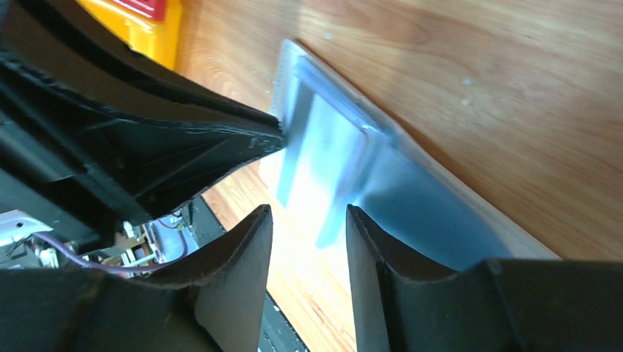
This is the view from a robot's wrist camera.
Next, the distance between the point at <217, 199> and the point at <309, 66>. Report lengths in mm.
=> I get 240 millimeters.
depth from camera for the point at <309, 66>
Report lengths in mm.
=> 154 millimeters, roughly.
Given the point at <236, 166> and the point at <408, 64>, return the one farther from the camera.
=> The point at <236, 166> is more distant.
